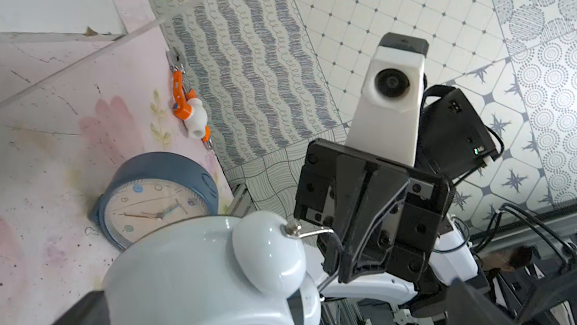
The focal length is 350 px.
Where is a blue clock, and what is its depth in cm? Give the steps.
Location: (160, 190)
Endpoints: (89, 218), (207, 173)
Span in the image = sqrt((207 - 89)^2 + (218 - 173)^2) = 126 px
True span: about 13.4 cm
Depth = focal length * true span / span in the image = 350 * 13.4 / 126 = 37.2 cm
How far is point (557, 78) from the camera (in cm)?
66.5
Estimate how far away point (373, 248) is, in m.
0.231
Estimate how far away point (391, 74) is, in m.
0.221
